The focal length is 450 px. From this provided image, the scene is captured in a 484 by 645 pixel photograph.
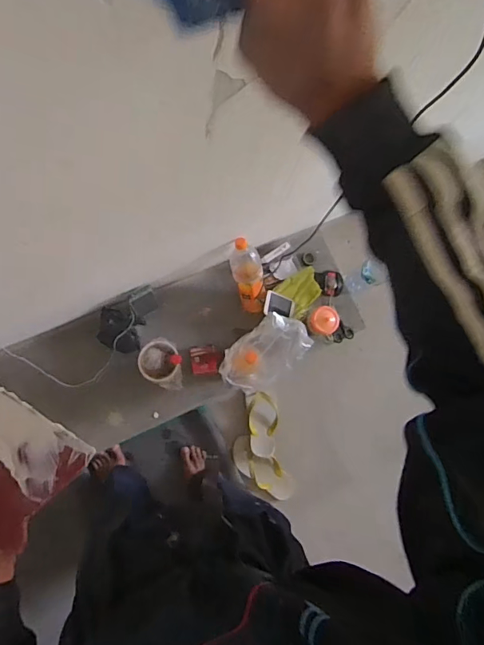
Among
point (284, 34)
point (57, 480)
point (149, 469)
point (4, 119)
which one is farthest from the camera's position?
point (149, 469)

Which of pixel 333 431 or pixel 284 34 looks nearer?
pixel 284 34

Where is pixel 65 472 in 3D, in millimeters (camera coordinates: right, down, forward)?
(-168, 143, 425)

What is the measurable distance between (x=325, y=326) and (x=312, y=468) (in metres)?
0.430

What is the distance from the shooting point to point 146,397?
4.098 ft

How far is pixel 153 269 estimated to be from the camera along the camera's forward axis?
125.1cm

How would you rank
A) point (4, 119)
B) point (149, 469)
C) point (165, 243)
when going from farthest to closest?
1. point (149, 469)
2. point (165, 243)
3. point (4, 119)

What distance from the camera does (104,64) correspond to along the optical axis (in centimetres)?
95.9

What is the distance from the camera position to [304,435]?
1.349m

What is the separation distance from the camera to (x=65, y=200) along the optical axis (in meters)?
1.070

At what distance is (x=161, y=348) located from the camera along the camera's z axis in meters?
1.159

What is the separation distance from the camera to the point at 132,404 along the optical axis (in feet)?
4.096

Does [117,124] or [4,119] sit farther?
[117,124]

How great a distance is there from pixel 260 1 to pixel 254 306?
40.92 inches

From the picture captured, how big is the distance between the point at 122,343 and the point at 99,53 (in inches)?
26.72

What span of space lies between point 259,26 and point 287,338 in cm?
86.2

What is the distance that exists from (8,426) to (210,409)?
3.041 feet

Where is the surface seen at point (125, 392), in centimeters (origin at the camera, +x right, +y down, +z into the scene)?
(-32.3, 19.4, 124.0)

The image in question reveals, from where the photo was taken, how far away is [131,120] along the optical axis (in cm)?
105.3

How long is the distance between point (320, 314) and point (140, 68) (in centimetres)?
75.9

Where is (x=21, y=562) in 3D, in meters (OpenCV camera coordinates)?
(-0.554, 0.604, 1.122)

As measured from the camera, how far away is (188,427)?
1.415m

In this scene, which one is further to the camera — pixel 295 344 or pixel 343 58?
pixel 295 344
